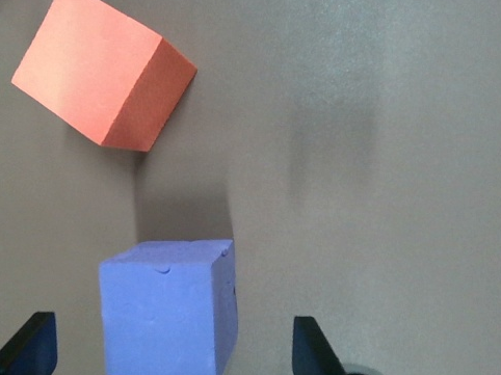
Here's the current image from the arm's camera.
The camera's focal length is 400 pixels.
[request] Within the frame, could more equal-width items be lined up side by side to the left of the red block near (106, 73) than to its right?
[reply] No.
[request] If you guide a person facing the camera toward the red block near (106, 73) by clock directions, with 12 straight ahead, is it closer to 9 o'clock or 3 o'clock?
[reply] 3 o'clock.
